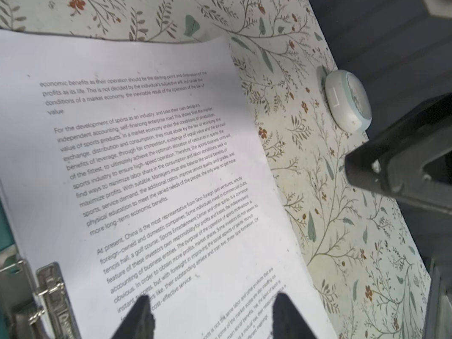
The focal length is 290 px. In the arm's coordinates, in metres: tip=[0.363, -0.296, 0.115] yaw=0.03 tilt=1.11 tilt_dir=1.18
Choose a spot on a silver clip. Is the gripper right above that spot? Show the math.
Silver clip: at (42, 311)
Spot straight below the gripper: (100, 313)
Gap right in the image ≈ -0.030 m
Gap up in the image ≈ 0.001 m
Image right, in the arm's axes = (cos(yaw), sin(yaw)) = (cos(0.03), sin(0.03)) = (1.000, 0.030)
Image up, in the arm's axes = (-sin(yaw), cos(yaw)) = (-0.030, 1.000)
Move = gap right * image right + gap up * image up = -0.030 * (1.000, 0.030) + 0.001 * (-0.030, 1.000) = (-0.030, 0.000) m
Goal = tip + move = (0.363, -0.296) + (-0.030, 0.000) = (0.333, -0.296) m
Distance to move = sqrt((-0.030)^2 + 0.000^2) = 0.030 m
Lined up (within 0.02 m)? 0.030 >= 0.02, so no
